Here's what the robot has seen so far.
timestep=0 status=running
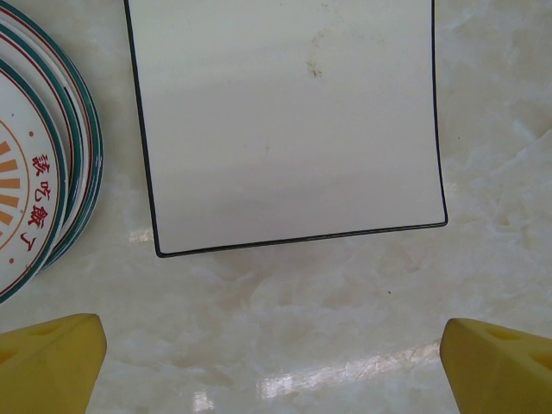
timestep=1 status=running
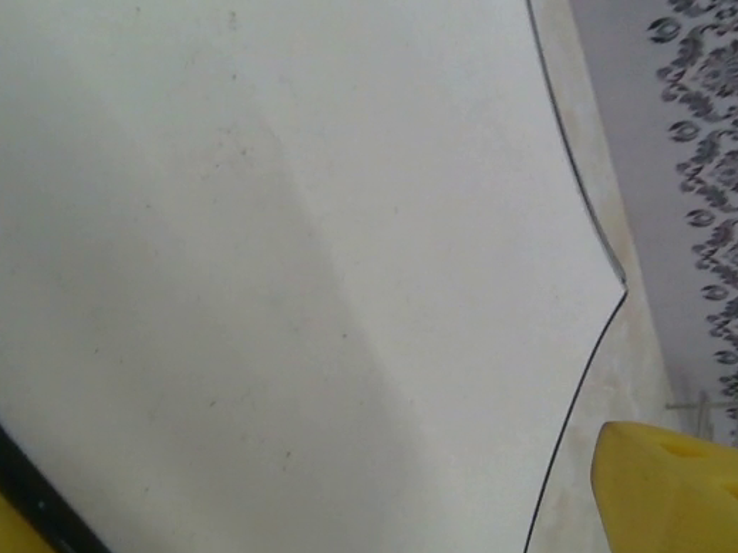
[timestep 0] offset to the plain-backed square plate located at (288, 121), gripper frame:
1.2 cm to the right, then 1.9 cm up, then 19.3 cm forward
